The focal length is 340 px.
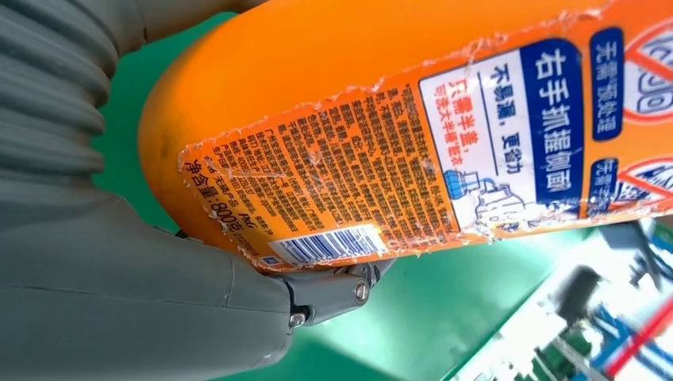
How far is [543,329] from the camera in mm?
762

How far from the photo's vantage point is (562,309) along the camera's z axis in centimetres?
80.8

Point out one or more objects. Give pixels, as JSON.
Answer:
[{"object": "bottle", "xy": [413, 135]}]
